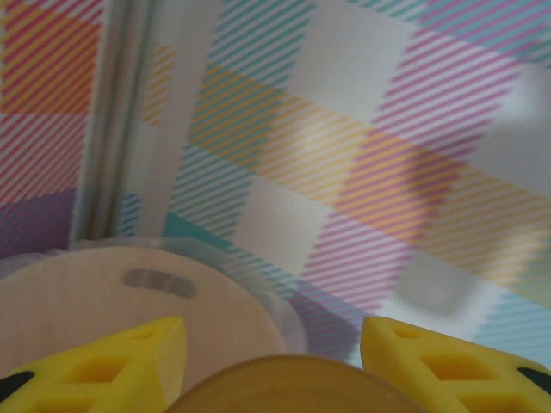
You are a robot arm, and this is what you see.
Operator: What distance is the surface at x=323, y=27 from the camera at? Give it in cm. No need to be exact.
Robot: about 30 cm
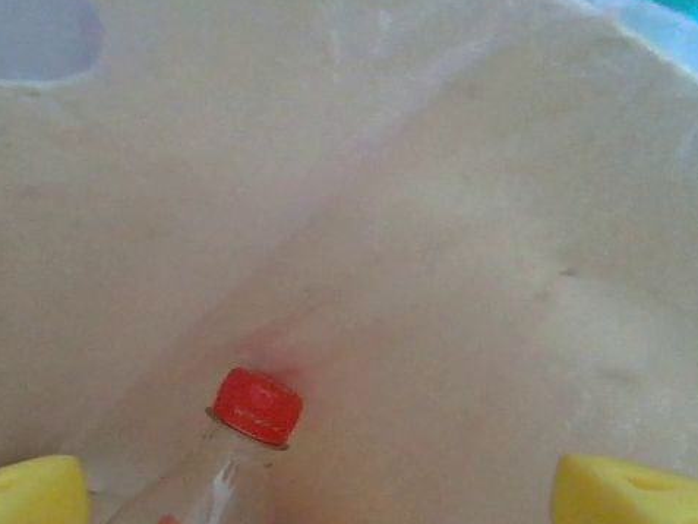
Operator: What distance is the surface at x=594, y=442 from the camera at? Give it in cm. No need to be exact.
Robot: about 13 cm
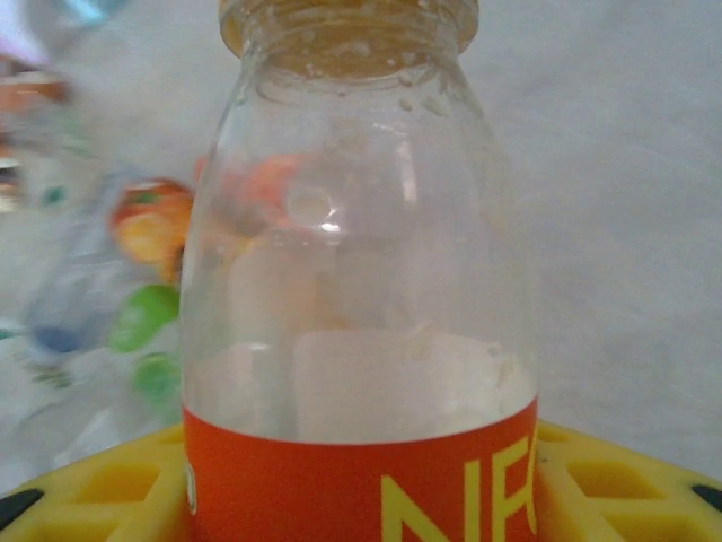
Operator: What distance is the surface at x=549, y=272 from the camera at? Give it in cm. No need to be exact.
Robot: about 21 cm
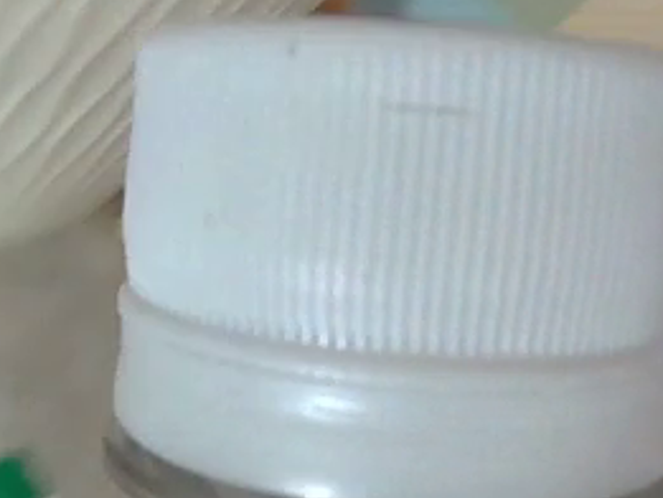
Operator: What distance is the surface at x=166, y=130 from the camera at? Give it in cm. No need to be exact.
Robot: about 7 cm
